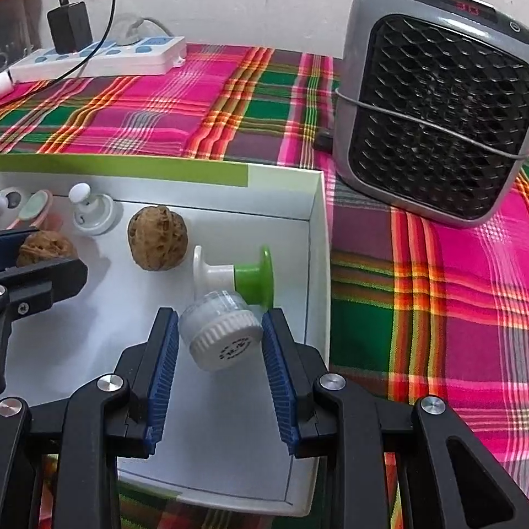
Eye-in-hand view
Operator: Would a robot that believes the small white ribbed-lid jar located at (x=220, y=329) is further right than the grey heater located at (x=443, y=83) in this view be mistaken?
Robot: yes
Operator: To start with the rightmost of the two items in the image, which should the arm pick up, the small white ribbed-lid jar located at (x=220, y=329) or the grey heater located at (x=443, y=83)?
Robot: the grey heater
